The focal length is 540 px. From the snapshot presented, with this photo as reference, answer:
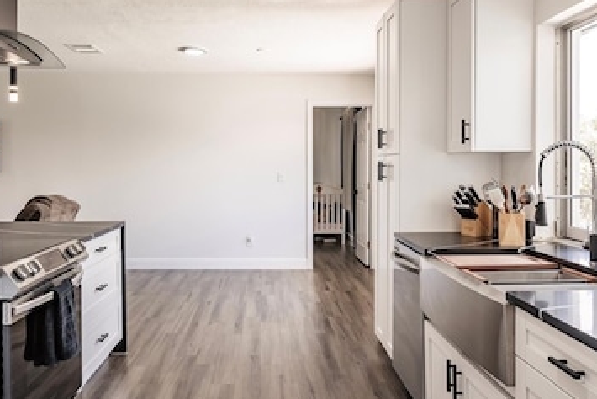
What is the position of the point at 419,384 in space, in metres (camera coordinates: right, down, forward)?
(0.59, 0.90, 2.68)

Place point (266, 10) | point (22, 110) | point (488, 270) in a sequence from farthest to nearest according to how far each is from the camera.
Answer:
point (22, 110), point (266, 10), point (488, 270)

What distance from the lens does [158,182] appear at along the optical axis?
21.4 feet

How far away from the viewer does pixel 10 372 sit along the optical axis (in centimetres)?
196

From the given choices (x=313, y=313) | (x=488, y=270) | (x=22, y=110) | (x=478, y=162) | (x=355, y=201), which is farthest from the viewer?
(x=355, y=201)

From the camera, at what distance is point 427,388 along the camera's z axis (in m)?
2.57

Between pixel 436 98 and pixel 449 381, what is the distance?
5.24 feet

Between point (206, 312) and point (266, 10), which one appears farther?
point (206, 312)

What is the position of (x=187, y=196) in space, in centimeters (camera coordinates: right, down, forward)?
(-136, -5, 655)

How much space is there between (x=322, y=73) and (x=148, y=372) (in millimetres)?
4190

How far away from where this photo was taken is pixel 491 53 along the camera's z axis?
9.02ft

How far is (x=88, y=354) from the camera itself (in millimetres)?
2883

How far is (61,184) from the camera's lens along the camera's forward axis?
652 centimetres

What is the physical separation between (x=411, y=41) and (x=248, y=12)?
1399mm

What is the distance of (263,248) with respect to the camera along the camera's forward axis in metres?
6.62

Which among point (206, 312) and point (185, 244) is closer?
point (206, 312)

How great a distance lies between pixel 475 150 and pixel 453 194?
1.42 ft

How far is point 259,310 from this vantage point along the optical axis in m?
4.74

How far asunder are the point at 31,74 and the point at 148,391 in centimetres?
481

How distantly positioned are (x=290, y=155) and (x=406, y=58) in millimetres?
3545

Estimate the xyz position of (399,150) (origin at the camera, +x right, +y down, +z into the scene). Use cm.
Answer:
(59, -29, 318)

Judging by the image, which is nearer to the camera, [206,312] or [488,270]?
[488,270]

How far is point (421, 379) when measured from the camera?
8.72 feet
